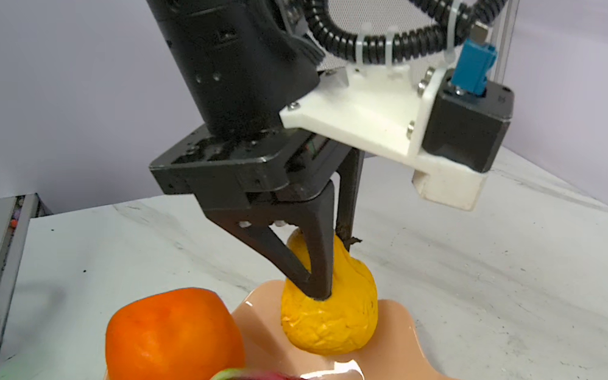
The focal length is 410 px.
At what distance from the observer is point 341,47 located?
0.571 ft

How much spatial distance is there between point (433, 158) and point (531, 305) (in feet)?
0.971

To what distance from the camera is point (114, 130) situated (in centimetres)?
62.7

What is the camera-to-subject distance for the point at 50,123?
606 millimetres

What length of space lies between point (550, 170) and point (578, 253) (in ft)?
0.845

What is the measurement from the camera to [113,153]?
63.7 centimetres

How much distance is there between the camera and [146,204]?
0.589 metres

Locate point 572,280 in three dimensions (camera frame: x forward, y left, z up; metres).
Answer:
(0.395, -0.296, -0.092)

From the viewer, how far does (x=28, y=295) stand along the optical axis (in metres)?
0.449

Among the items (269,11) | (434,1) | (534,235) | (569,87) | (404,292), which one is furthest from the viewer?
(569,87)

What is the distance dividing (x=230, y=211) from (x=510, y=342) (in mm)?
284

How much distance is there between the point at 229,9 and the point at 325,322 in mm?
159

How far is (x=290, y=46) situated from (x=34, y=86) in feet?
1.654

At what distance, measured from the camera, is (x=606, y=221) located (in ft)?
1.587

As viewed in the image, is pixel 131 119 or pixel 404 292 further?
pixel 131 119

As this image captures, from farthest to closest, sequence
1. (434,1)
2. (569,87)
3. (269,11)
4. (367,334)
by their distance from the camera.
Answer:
(569,87), (367,334), (269,11), (434,1)

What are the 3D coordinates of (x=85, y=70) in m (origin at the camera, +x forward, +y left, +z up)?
(0.595, 0.252, 0.130)

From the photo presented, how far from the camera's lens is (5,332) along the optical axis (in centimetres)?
40.7

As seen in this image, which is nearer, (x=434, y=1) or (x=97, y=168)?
(x=434, y=1)

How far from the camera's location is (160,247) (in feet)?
1.654

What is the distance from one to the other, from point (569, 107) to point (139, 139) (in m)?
0.640

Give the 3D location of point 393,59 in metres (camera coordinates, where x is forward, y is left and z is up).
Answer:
(0.167, -0.037, 0.048)

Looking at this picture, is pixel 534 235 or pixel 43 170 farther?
pixel 43 170
